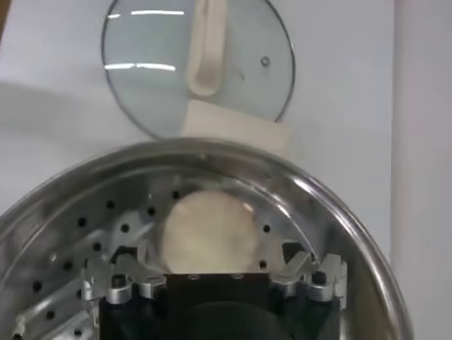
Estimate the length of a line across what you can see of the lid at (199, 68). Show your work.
Real span ~ 28.0 cm
Opposite edges: (105, 68), (294, 68)
Span in the image = 294 - 105 = 189 px
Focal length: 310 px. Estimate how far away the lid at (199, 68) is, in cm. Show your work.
Depth = focal length * real span / span in the image = 310 * 28.0 / 189 = 45.9 cm
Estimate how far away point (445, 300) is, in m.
0.448
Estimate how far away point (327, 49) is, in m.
0.483
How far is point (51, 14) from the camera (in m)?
0.410
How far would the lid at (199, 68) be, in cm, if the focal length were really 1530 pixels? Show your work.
Depth = focal length * real span / span in the image = 1530 * 28.0 / 189 = 226.7 cm
